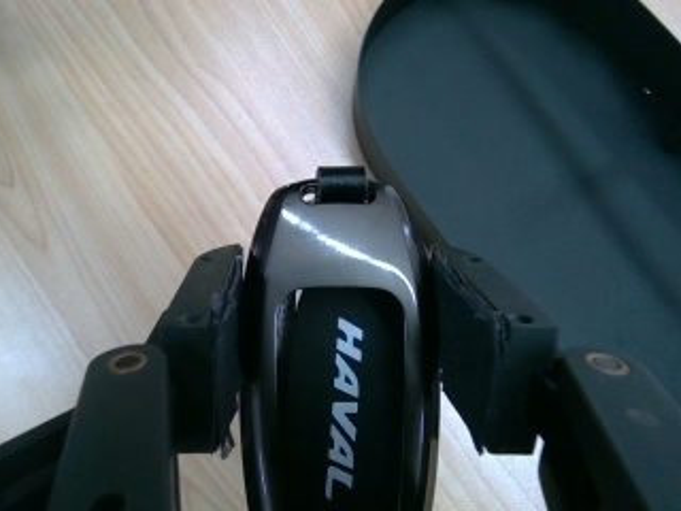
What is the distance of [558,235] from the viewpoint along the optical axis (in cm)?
25.2

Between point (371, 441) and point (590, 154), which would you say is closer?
point (371, 441)

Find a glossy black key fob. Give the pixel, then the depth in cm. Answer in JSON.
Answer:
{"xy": [337, 320], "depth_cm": 8.1}

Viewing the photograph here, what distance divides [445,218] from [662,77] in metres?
0.135

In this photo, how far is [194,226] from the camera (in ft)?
0.781

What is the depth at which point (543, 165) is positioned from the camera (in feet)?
0.847

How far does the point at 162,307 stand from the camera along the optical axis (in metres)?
0.230

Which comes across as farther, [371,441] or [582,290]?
[582,290]

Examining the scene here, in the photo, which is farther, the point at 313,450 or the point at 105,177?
the point at 105,177

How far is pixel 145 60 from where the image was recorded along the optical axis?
0.250 m

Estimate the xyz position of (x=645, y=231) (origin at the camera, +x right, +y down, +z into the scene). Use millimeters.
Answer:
(159, -13, 256)

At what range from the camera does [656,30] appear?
246 millimetres

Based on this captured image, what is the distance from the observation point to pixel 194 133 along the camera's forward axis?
246 mm

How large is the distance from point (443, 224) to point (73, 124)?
0.208 metres

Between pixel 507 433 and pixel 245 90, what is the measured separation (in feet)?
0.747

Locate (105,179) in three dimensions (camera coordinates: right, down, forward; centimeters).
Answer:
(-12.7, -4.1, 23.8)

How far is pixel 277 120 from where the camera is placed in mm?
251
